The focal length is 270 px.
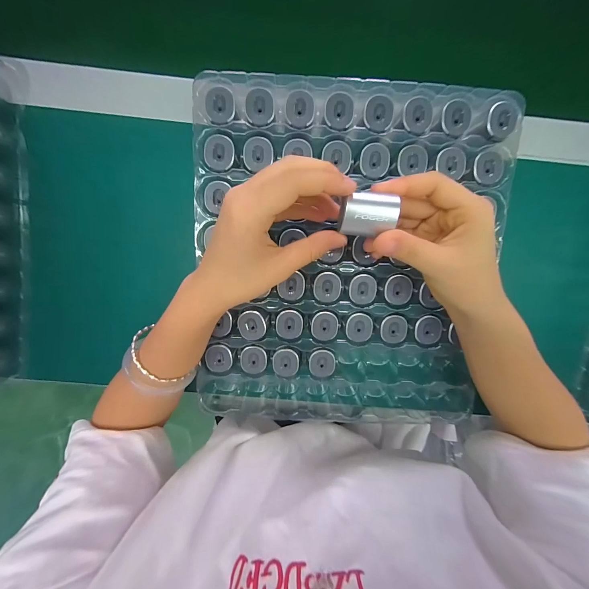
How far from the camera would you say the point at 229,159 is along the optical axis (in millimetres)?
244

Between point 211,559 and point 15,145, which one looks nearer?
point 211,559

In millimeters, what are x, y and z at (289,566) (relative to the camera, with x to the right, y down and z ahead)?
(-4, 184, 181)

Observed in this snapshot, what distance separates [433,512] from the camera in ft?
0.692

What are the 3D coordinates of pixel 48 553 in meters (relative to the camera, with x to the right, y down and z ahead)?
(-0.150, 0.157, 0.163)

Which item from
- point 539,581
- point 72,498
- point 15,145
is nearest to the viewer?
point 539,581

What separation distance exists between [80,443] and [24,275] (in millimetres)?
200

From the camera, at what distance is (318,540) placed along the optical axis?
19.6 cm

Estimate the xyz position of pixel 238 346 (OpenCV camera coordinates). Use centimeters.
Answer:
(-5.7, 5.3, 27.5)

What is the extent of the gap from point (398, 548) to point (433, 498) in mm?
49

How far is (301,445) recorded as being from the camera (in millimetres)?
273

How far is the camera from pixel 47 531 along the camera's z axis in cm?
17.3

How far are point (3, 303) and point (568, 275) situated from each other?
66.4 cm

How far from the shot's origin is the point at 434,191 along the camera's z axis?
0.181m

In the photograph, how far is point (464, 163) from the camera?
248 millimetres

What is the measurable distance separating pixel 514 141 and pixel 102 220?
19.24 inches

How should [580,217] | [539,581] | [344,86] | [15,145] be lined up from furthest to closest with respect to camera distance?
[580,217] > [15,145] > [344,86] > [539,581]

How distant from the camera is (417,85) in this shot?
0.781 ft

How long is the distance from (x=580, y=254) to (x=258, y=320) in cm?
40.5

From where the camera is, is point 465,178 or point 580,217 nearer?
point 465,178

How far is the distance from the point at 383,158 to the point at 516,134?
0.120 m

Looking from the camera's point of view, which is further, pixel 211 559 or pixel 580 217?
pixel 580 217

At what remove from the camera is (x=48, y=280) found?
325mm
